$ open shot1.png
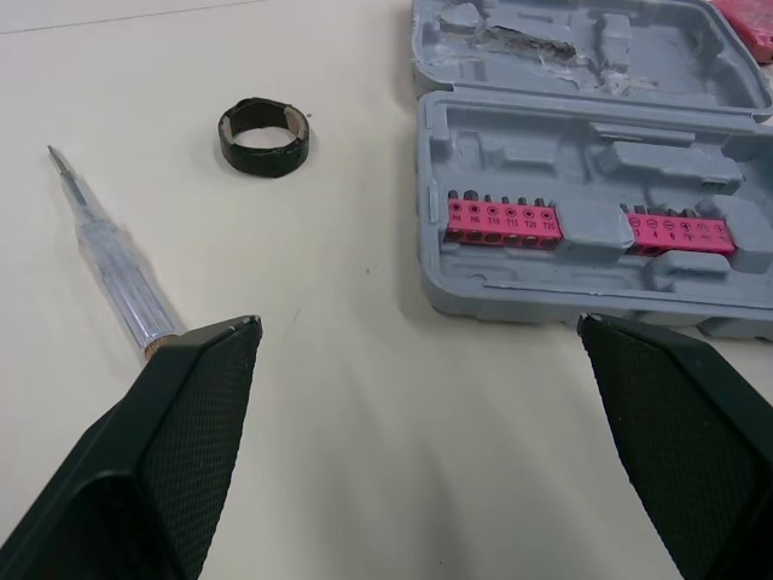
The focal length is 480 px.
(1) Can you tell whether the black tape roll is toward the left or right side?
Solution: left
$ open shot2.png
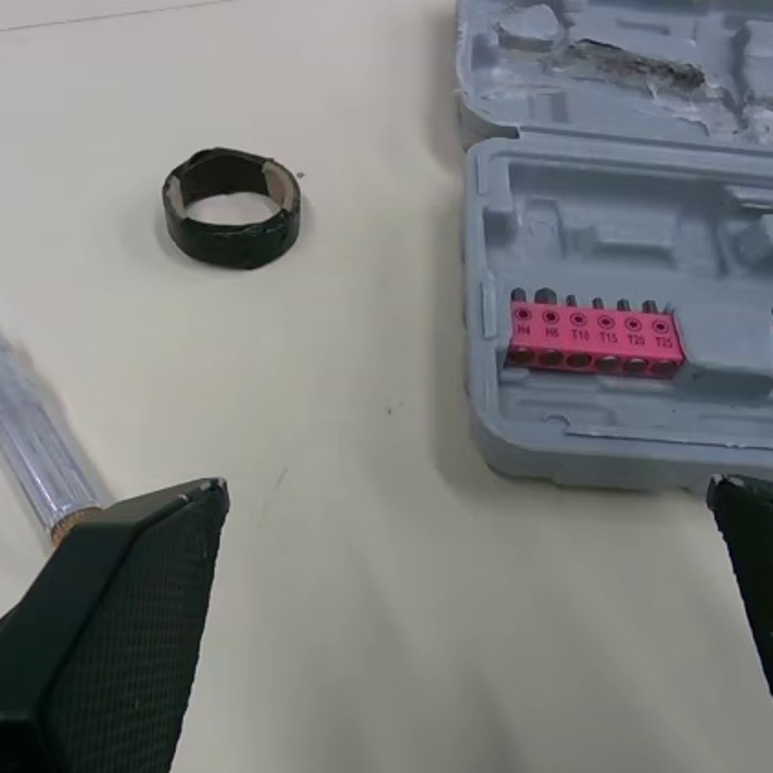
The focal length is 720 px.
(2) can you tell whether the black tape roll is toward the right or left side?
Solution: left
